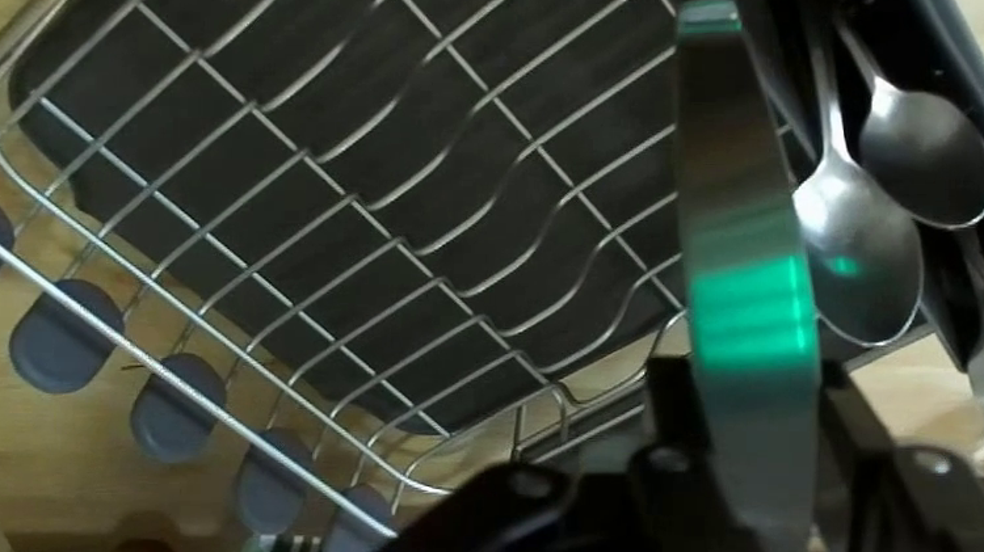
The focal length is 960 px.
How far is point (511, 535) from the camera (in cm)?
10.9
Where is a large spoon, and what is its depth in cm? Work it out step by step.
Pixel: (921, 143)
Endpoints: (866, 168), (935, 94)
Apparent size = sqrt((935 - 866)**2 + (168 - 94)**2) = 101 px
Physical size ~ 3.0 cm
Distance = focal length * physical size / apparent size = 960 * 3.0 / 101 = 28.5 cm
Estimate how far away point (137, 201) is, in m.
0.46
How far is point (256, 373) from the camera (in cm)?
51.2
